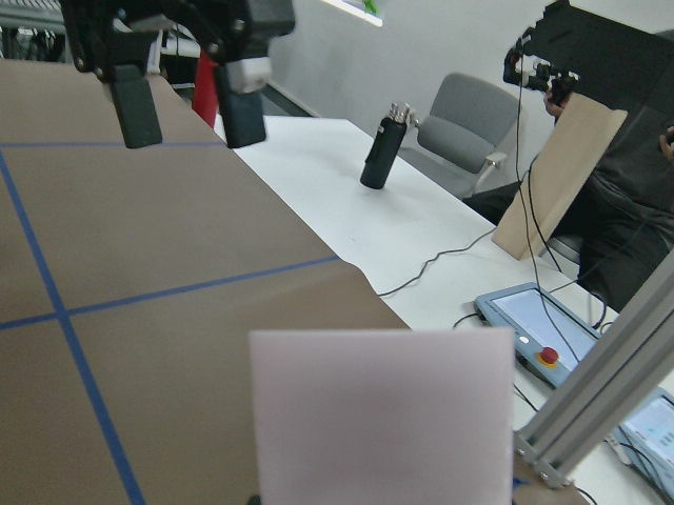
What distance is the surface at (597, 266) from the camera at?
1320mm
From the camera, how far is the surface at (23, 379)?
452mm
I'd like to know which is nearer the camera: the surface at (132, 445) or the surface at (466, 134).
the surface at (132, 445)
Please identify which of the surface at (342, 338) and the surface at (498, 275) is nearest the camera.
the surface at (342, 338)
For this image, determine the depth of the surface at (622, 236).
1367mm
